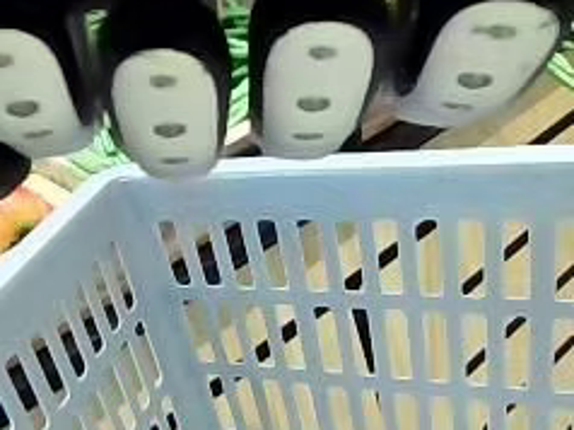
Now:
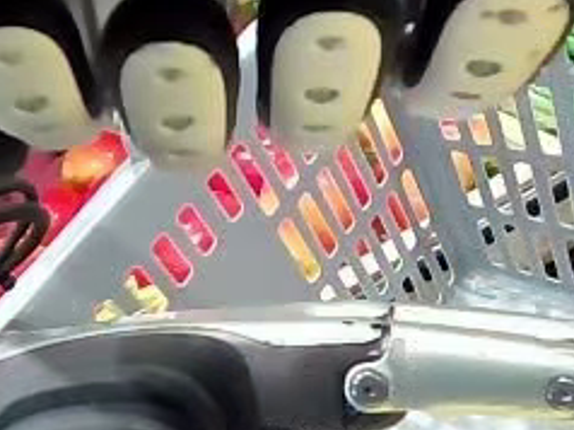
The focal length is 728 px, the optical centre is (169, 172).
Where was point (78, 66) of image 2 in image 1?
on the gripper
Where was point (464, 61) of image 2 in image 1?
on the gripper
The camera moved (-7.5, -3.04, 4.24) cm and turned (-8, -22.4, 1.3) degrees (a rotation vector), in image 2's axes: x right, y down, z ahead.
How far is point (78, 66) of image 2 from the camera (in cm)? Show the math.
In image 1: it moves with the camera, so can't triangulate
Estimated depth ≈ 8.4 cm
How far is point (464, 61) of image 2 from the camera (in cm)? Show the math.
In image 1: it moves with the camera, so can't triangulate
Estimated depth ≈ 8.2 cm
